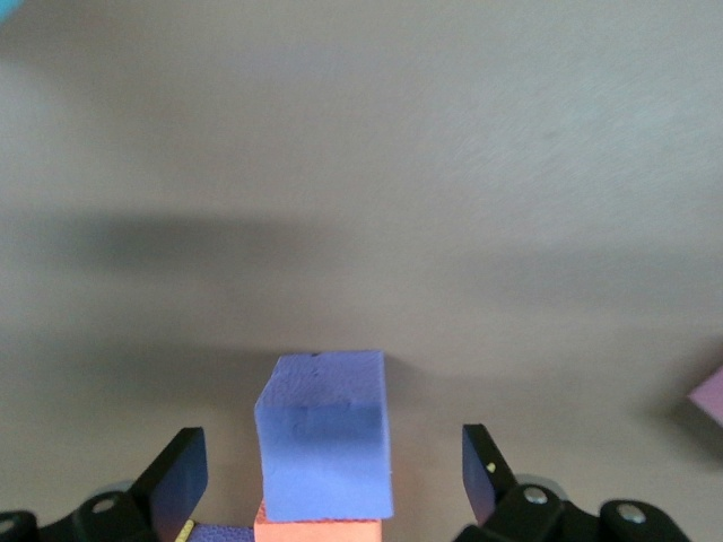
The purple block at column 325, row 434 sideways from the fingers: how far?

0.5 cm to the left

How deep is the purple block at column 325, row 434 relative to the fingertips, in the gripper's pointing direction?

1.8 cm

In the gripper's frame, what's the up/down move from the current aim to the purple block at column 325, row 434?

1.0 cm down

